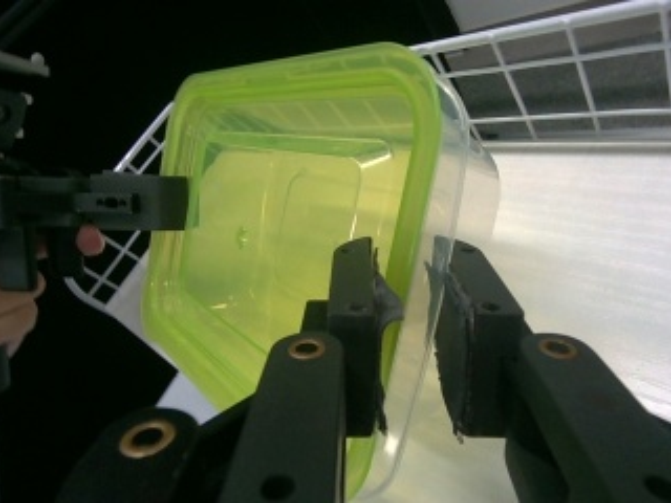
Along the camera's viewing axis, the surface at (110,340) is 106 centimeters out.
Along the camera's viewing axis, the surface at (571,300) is 14 centimeters out.
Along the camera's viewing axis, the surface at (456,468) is 13 centimeters out.
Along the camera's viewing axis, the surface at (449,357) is 8 centimeters out.
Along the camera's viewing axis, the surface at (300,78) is 14 centimeters out.
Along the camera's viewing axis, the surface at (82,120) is 102 centimeters out.
